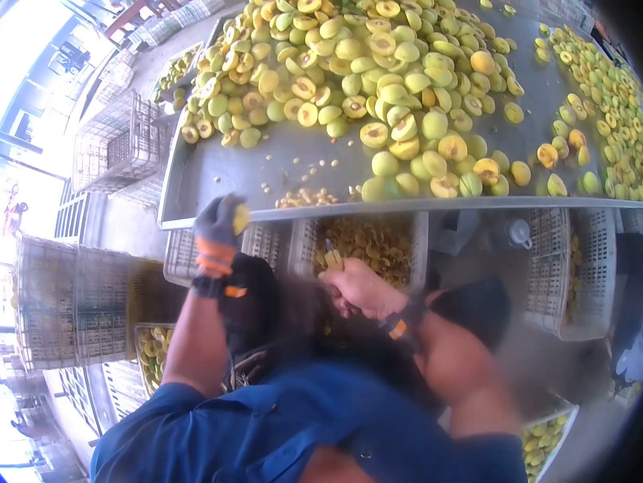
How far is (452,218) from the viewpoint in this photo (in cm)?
74.7

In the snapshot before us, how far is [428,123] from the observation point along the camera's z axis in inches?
17.04

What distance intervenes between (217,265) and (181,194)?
0.402 meters

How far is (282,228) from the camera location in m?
0.994

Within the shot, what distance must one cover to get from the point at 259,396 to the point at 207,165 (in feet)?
2.007

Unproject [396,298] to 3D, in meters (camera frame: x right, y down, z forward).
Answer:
(0.114, 0.084, 0.355)

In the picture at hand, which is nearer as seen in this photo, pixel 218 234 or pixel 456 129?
pixel 218 234

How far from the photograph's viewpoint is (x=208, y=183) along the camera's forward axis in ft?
2.029

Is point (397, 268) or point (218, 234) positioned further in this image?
point (397, 268)

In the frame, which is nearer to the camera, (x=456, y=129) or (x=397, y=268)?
(x=456, y=129)

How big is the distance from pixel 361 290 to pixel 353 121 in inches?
16.55

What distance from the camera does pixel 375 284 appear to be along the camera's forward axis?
0.370 metres

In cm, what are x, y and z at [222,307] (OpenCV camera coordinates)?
(-16.9, 11.5, 39.4)

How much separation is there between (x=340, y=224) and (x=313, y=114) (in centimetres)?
41.4

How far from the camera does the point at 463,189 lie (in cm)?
43.3

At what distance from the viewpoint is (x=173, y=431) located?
14.8 centimetres

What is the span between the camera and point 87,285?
0.605m

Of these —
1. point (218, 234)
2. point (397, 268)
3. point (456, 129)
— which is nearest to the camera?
point (218, 234)

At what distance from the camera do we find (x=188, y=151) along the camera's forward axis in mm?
658

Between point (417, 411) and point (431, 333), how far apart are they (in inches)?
5.00

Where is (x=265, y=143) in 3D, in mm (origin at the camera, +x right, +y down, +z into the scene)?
(-142, -255, 598)

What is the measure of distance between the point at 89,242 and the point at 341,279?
2.115m

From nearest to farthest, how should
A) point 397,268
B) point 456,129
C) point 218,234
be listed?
point 218,234 → point 456,129 → point 397,268
